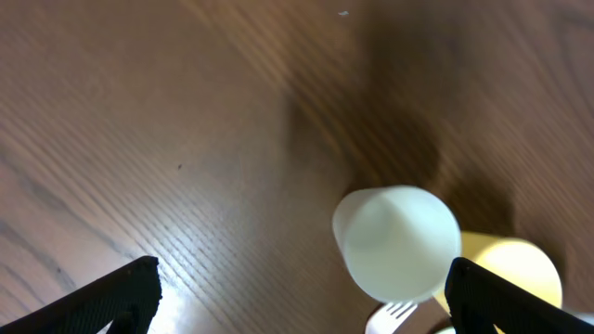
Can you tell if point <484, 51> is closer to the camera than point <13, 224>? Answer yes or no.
No.
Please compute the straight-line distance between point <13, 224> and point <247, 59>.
About 230 mm.
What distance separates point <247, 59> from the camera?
About 258 mm.
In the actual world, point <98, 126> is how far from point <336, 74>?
About 204 mm.
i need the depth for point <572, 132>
About 300 mm.
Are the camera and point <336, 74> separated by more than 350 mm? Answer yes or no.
No.
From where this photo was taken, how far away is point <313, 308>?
About 271 mm.
